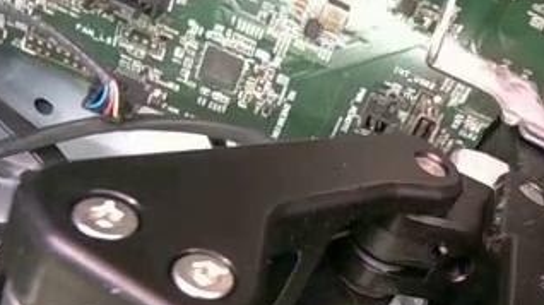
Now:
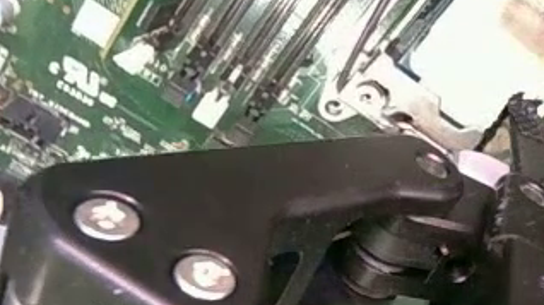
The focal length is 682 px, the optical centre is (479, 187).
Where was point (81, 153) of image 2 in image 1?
[193, 29]
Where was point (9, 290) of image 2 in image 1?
on the gripper
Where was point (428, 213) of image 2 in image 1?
on the gripper
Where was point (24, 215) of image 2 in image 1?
on the gripper
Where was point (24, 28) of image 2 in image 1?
out of view
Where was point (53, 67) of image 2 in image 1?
out of view
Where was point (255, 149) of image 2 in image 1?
on the gripper
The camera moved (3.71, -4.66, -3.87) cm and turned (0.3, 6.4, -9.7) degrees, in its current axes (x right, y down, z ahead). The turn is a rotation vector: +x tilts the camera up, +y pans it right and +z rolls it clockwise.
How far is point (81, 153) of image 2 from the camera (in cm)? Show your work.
Same point in image 1: (193, 29)
Lens distortion: small
With the camera's turn undone = (193, 29) rotated by (-0.3, -6.4, 9.7) degrees = (132, -30)
Disparity in y = -30 - 153 = -183 px
Pixels from centre = -30 - 187 = -217 px
Depth = (focal length · move down - pixels from centre · move ahead) / disparity = (682 · (-4.66) - (-217) · (-3.87)) / (-183) = (-3178.12 - 839.79) / (-183) = -4017.91 / (-183) = 22.0 cm
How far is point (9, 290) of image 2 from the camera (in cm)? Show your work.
Same point in image 1: it moves with the camera, so can't triangulate
Depth by eye ≈ 6.8 cm
